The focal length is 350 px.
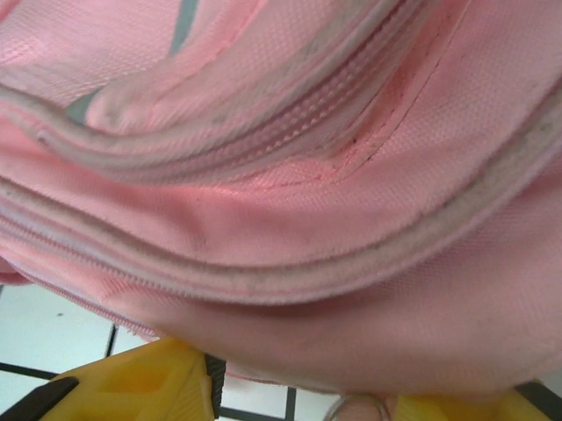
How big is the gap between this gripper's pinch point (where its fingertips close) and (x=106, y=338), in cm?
13.2

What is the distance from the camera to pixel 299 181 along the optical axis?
0.248 feet

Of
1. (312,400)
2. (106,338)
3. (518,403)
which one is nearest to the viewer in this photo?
(518,403)

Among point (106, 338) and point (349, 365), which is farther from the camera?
point (106, 338)

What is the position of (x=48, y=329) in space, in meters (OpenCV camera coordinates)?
(-0.132, 0.066, 0.196)

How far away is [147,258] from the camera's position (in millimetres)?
74

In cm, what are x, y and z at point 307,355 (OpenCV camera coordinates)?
(0.5, 2.9, 7.0)

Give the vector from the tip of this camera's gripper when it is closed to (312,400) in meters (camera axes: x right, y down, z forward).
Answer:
(0.011, 0.041, 0.046)

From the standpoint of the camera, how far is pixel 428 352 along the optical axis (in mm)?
63

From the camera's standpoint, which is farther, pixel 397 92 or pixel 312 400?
pixel 312 400

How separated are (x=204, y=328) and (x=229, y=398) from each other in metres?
0.10

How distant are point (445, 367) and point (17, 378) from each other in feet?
0.74

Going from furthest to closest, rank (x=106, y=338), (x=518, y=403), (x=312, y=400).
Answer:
(x=106, y=338) → (x=312, y=400) → (x=518, y=403)

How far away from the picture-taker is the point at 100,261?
0.250ft

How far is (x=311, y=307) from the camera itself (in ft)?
0.22

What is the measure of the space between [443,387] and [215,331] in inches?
1.74

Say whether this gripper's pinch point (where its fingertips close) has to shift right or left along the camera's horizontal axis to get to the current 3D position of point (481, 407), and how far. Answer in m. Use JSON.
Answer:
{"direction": "right", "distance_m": 0.031}

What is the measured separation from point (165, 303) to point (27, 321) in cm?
18.5

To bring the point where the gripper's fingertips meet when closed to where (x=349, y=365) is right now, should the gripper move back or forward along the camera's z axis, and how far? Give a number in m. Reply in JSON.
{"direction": "back", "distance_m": 0.026}

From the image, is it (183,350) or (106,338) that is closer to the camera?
(183,350)

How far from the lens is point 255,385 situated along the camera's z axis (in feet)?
0.48

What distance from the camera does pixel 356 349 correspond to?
67 mm

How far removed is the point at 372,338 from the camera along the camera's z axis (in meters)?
0.07

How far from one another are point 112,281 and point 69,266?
0.47 inches

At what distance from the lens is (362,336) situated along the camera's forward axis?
0.219 ft

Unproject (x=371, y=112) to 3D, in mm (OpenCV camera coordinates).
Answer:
(19, -22, 73)

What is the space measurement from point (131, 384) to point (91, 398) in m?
0.01
